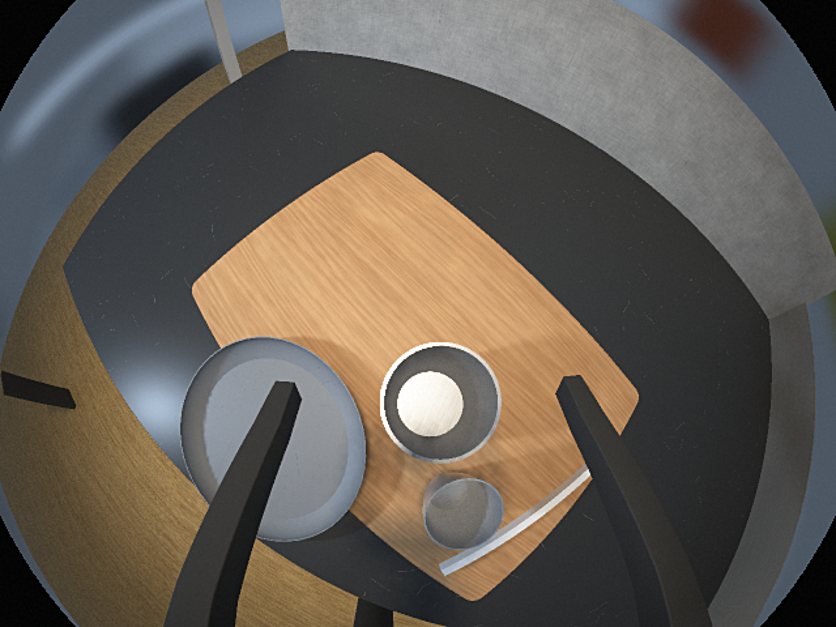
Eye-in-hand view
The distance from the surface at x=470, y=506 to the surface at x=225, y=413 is 12.0 in.
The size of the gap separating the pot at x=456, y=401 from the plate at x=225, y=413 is 1.2 in.
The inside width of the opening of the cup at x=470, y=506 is 2.7 in.
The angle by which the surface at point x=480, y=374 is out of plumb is 4 deg.
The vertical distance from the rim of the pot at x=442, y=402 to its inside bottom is 3.1 in.
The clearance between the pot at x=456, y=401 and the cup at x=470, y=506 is 0.7 in.
